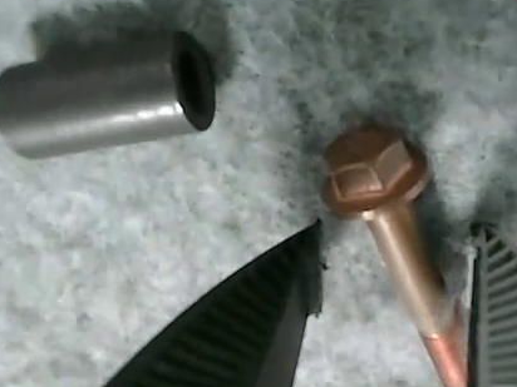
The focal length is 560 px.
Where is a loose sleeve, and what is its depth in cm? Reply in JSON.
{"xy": [101, 92], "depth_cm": 11.1}
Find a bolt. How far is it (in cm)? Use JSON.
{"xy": [375, 175], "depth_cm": 11.3}
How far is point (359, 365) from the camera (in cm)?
15.5
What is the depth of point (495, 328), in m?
0.093
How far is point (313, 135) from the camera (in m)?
0.126
